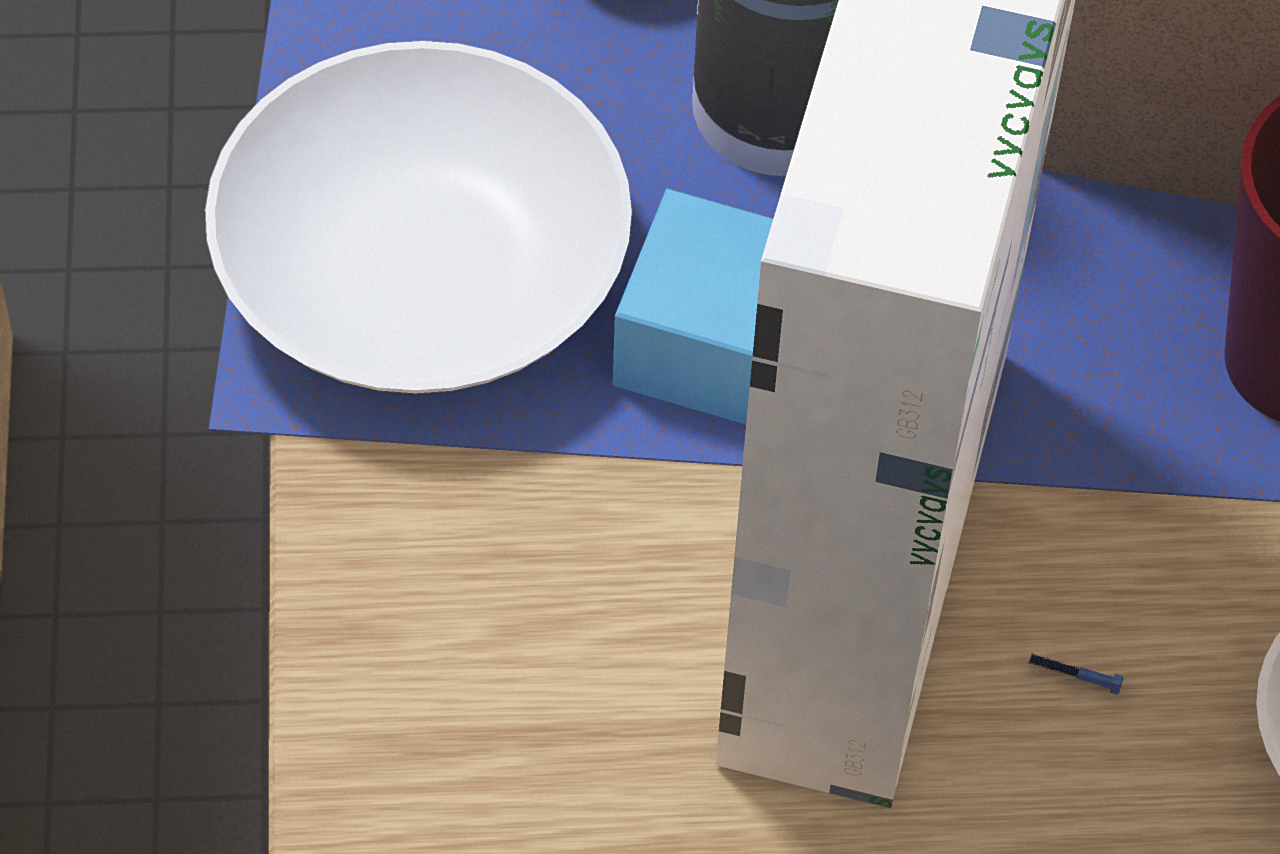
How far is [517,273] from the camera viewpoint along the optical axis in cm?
127.5

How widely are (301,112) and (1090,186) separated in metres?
0.270

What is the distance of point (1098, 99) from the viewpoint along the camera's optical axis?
4.163 ft

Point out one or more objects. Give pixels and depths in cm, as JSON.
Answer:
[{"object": "bolt", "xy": [1080, 673], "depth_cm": 120.0}, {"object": "block", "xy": [693, 307], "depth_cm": 122.2}]

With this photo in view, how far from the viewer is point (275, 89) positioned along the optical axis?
1.277 metres

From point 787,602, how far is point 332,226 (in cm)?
27.1

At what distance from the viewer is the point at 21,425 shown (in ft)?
6.595

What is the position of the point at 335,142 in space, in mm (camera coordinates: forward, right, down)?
(1291, -103, -96)

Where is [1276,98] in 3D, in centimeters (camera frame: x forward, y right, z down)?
(119.3, 19.9, -10.3)

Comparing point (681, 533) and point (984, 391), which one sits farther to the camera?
point (681, 533)

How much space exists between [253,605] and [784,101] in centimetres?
75.8

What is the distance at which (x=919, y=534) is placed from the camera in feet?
3.402

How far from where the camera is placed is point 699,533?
4.034 ft

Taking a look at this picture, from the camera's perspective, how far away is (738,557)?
107.3 centimetres

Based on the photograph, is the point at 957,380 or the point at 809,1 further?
the point at 809,1

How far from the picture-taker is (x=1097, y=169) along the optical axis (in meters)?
1.301

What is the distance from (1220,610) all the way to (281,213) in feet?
1.108

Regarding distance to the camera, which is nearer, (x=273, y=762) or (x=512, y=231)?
(x=273, y=762)
